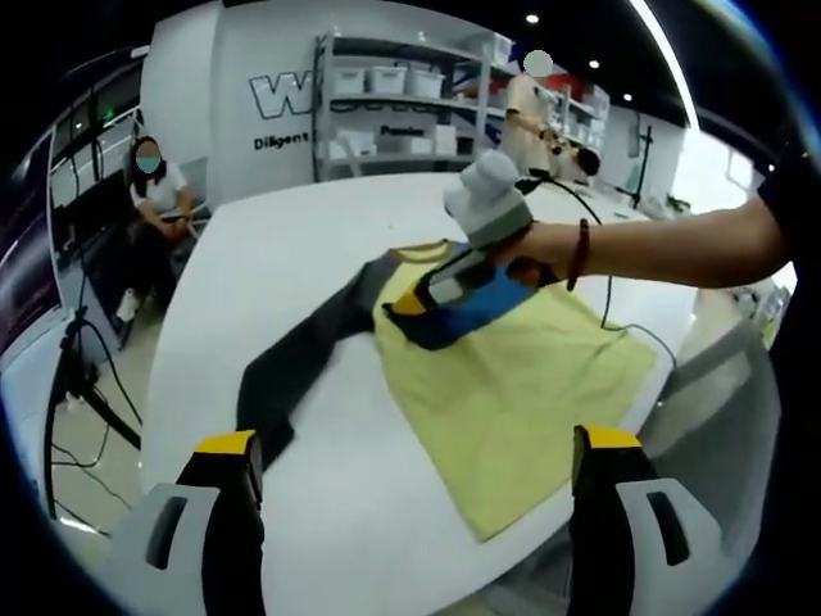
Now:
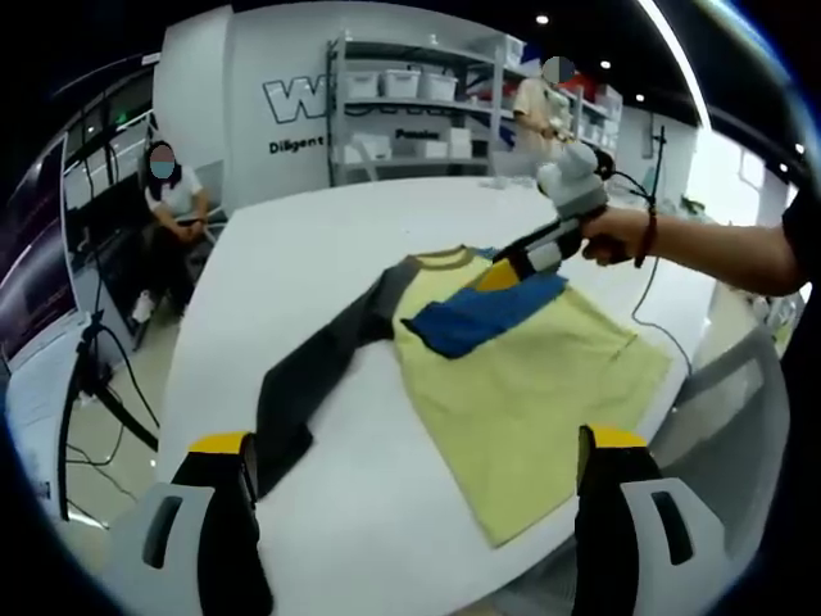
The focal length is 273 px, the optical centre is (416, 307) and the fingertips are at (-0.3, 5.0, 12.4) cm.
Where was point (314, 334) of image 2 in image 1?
[295, 327]
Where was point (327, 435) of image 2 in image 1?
[309, 429]
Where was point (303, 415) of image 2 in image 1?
[284, 409]
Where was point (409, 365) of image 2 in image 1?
[390, 357]
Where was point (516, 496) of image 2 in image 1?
[501, 489]
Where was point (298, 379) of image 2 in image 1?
[278, 372]
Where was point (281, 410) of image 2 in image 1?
[262, 404]
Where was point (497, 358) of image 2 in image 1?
[478, 351]
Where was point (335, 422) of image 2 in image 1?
[316, 416]
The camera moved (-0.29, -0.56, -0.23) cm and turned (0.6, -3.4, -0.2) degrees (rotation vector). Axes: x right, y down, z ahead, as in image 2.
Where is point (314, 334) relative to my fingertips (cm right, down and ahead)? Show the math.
Same point in image 1: (295, 327)
Lens distortion: small
Without the rotation = (295, 327) rotated by (-0.6, 3.4, 0.2) degrees = (314, 329)
Parallax in y = 329 - 334 = -5 px, too small to triangulate
Depth ≈ 30.8 cm
Right of the camera ≈ -12.0 cm
Down from the camera ≈ 3.2 cm
Offset = (right, down, depth) - fingertips = (-12.0, 3.2, 30.8) - (-0.3, 5.0, 12.4) = (-11.7, -1.8, 18.4) cm
Between the fingers? no
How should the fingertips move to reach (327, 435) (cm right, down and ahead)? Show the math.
Same point in image 1: (309, 429)
Lens distortion: too large to triangulate
Depth ≈ 22.5 cm
Right of the camera ≈ -8.2 cm
Down from the camera ≈ 11.9 cm
Offset = (right, down, depth) - fingertips = (-8.2, 11.9, 22.5) - (-0.3, 5.0, 12.4) = (-7.9, 6.9, 10.1) cm
Between the fingers? no
